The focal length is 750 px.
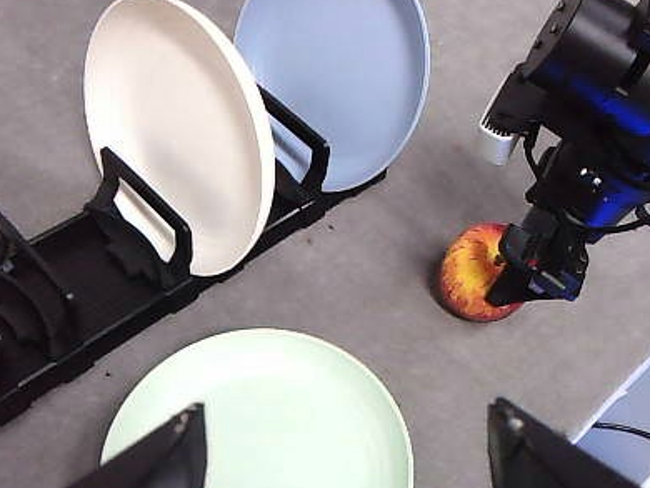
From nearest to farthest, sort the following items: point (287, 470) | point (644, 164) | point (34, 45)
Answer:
point (644, 164) < point (287, 470) < point (34, 45)

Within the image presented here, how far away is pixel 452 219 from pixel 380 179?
0.243ft

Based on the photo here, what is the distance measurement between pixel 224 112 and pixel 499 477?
43.8 centimetres

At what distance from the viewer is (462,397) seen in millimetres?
555

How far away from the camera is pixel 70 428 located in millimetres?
521

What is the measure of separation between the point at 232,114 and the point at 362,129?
13.6 cm

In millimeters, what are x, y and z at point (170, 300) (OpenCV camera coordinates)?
(-116, 43, 574)

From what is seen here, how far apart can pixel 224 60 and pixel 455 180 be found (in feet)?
0.917

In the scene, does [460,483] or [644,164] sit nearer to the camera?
[644,164]

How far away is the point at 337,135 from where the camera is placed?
2.074ft

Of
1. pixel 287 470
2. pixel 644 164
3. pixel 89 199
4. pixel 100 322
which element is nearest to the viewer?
pixel 644 164

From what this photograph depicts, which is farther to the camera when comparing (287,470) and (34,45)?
(34,45)

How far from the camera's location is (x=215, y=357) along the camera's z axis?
0.542m

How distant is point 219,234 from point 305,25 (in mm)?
202

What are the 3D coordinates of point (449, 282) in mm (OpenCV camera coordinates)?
(95, 29, 576)

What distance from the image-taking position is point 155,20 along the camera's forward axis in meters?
0.536

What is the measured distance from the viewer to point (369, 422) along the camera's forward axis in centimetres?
52.4

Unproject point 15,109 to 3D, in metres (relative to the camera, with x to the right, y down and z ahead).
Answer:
(-0.279, -0.122, 0.703)

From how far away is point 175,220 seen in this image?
54.3 centimetres

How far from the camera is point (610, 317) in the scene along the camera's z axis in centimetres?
60.6

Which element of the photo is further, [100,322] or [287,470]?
[100,322]

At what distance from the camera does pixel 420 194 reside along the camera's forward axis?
0.677 meters

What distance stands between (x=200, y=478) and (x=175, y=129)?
0.479 m
